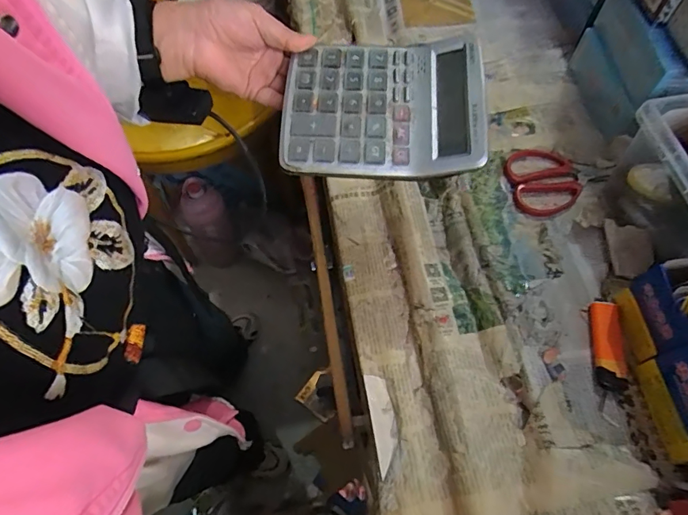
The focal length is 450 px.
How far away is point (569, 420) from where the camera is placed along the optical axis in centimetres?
39.2

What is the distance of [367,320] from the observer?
1.550 feet

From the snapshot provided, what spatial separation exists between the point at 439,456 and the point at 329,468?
932mm

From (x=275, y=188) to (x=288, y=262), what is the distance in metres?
0.29

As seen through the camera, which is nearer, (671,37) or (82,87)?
(82,87)

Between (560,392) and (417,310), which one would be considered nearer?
(560,392)

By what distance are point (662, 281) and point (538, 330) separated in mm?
110

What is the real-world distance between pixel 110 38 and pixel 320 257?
338mm

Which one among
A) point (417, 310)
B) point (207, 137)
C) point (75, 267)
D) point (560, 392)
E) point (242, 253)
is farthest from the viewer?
point (242, 253)

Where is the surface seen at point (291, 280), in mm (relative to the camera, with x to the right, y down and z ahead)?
(-174, 78, 1503)

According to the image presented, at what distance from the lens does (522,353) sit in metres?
0.42

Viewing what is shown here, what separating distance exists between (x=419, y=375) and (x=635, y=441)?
0.19 m

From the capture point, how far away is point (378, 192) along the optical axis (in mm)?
546

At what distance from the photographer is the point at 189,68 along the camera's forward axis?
38.0cm

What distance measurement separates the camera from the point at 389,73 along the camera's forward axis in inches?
15.76

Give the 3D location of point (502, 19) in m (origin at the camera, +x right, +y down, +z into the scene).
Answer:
(0.233, -0.348, 0.657)

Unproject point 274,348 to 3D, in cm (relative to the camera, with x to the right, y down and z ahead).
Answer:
(-21.7, 28.6, 141.9)

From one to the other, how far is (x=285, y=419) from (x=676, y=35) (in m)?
1.21

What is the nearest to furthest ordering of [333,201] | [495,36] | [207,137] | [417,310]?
[417,310] → [333,201] → [495,36] → [207,137]

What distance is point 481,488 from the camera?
14.87 inches

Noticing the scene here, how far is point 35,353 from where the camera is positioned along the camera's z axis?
20.7 centimetres

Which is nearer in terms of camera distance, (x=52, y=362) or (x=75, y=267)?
(x=52, y=362)

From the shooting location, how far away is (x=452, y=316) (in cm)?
45.3
